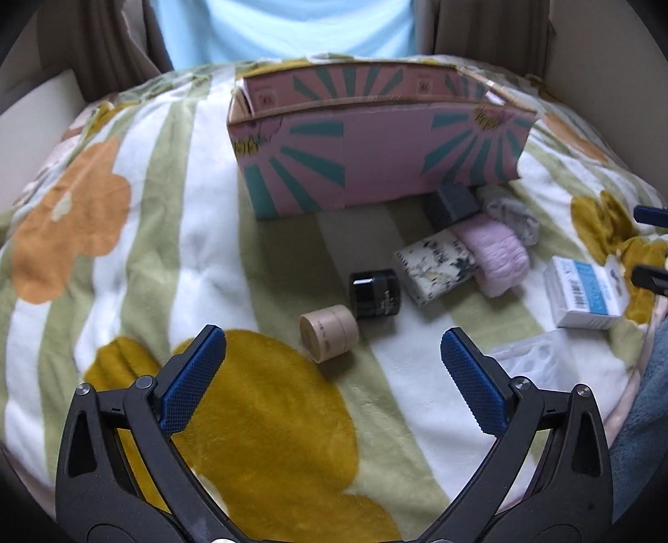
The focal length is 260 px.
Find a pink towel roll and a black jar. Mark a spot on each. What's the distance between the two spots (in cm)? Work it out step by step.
Pink towel roll: pixel (499, 255), depth ≈ 18.0 cm
Black jar: pixel (375, 293), depth ≈ 16.9 cm
Gap in the image plane ≈ 11.1 cm
Depth gap = 18.0 − 16.9 = 1.1 cm
Total distance = √(gap in the image plane² + depth gap²) = √(11.1² + 1.1²) = 11.2 cm
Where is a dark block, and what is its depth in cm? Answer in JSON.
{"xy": [451, 205], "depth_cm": 21.3}
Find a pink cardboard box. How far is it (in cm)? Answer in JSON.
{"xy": [375, 167], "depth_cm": 21.2}
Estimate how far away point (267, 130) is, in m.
0.16
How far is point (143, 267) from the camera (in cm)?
20.1
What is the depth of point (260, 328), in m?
0.17
